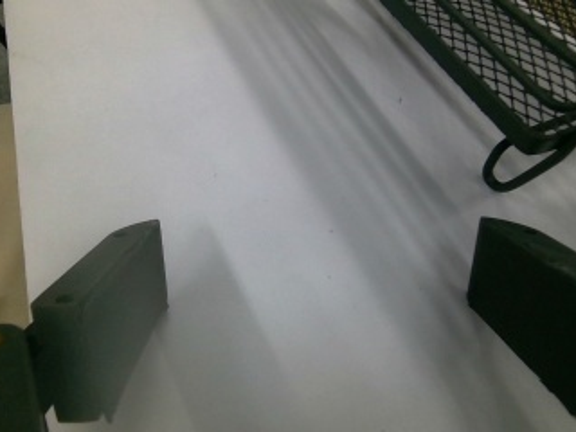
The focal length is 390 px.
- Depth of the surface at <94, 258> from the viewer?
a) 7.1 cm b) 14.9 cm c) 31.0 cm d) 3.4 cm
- a
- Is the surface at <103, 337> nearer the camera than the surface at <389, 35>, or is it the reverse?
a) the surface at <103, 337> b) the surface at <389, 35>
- a
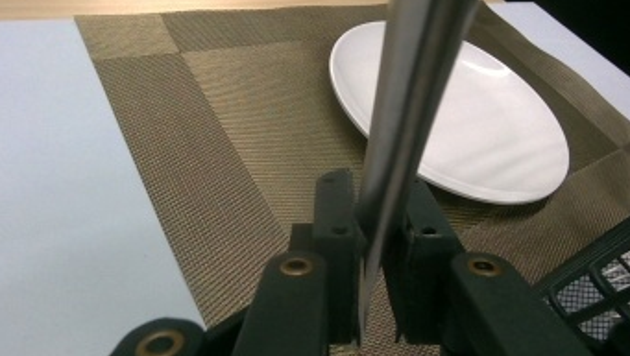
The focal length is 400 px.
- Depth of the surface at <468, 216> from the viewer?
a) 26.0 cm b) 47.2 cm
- a
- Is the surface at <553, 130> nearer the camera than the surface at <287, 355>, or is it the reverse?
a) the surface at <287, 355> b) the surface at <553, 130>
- a
